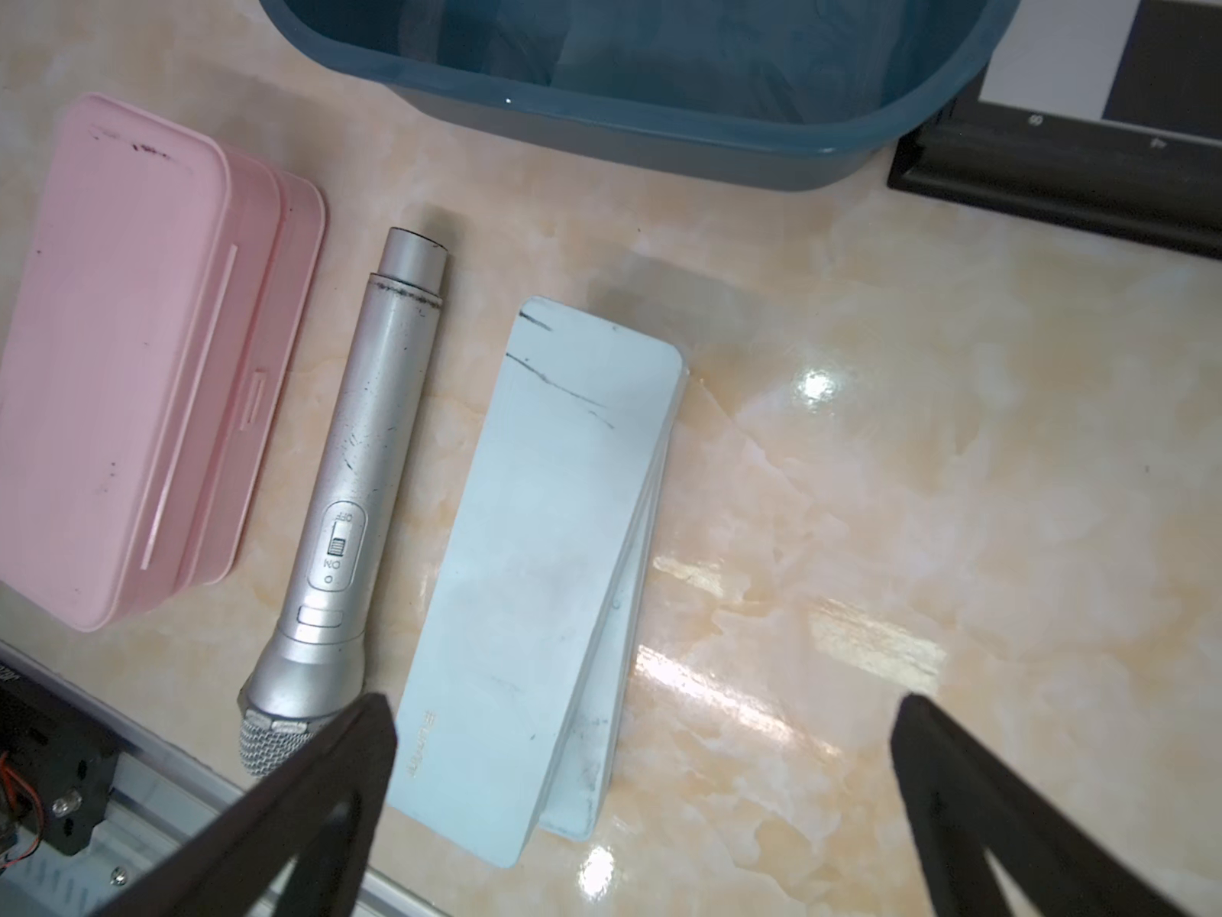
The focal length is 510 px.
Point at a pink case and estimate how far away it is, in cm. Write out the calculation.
Location: (169, 262)
Edges: (70, 625), (203, 136)
Apparent span = √((203 − 70)² + (625 − 136)²) = 507 px
Physical span ≈ 19.8 cm
Distance = focal length × physical span / apparent span = 510 × 19.8 / 507 = 19.9 cm
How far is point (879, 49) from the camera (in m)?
0.20
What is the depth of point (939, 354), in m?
0.20
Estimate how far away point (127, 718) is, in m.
0.29
